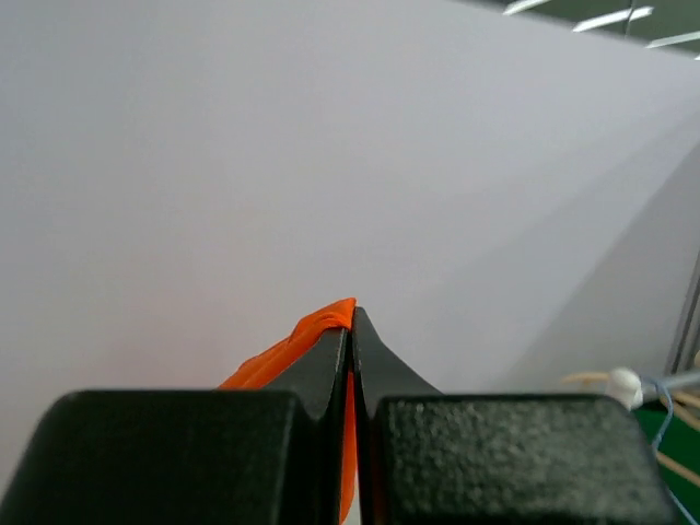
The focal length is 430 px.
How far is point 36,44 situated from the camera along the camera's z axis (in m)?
0.378

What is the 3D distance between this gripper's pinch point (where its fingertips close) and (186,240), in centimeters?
37.2

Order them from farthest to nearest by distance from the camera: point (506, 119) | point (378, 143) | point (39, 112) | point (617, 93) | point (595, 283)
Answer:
point (595, 283) → point (617, 93) → point (506, 119) → point (378, 143) → point (39, 112)

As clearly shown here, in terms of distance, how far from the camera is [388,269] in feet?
1.879

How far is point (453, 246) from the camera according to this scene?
0.600 metres

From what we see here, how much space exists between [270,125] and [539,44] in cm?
37.7

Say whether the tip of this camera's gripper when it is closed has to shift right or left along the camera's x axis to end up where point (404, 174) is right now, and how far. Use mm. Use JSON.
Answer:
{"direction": "right", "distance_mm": 66}

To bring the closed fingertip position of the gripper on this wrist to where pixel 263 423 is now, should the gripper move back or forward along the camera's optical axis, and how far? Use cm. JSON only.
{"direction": "back", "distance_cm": 11.5}

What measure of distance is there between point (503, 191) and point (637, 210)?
29.1 centimetres

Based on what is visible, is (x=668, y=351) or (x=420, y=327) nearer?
(x=420, y=327)

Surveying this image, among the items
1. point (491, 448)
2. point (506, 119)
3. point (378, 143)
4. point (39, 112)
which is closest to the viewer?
point (491, 448)

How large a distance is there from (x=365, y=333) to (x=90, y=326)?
45.0cm

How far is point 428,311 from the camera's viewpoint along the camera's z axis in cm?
61.6

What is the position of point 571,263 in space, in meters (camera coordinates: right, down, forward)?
(0.356, -0.005, 0.694)

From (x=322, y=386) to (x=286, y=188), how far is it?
0.432m

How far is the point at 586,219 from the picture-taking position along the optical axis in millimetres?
681

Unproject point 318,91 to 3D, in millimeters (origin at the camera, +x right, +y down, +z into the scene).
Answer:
(-39, -195, 476)

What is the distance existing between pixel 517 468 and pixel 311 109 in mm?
490

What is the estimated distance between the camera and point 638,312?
2.612ft

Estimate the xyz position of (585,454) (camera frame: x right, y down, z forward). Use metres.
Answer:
(0.017, 0.014, 0.031)

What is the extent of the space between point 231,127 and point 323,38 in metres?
0.139

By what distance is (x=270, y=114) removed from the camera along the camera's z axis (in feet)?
1.524

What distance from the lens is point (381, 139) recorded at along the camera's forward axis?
51.8 centimetres

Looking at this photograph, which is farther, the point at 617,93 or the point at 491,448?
the point at 617,93

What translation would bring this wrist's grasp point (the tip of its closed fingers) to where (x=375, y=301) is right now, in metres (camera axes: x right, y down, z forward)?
(0.032, 0.030, 0.430)

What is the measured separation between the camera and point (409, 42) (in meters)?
0.498

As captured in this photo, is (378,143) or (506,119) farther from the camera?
(506,119)
